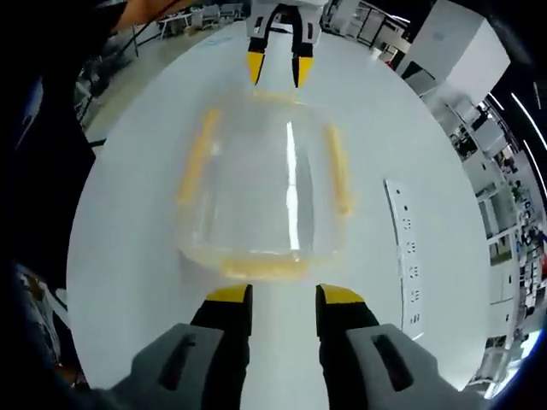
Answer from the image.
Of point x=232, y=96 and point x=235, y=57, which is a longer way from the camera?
Point x=235, y=57
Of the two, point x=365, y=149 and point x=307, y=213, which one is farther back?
Point x=365, y=149
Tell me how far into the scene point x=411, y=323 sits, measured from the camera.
8 in
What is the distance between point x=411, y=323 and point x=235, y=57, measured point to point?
31 in
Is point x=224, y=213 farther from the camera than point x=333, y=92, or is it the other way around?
Point x=333, y=92
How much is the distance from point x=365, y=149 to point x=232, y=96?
12 in
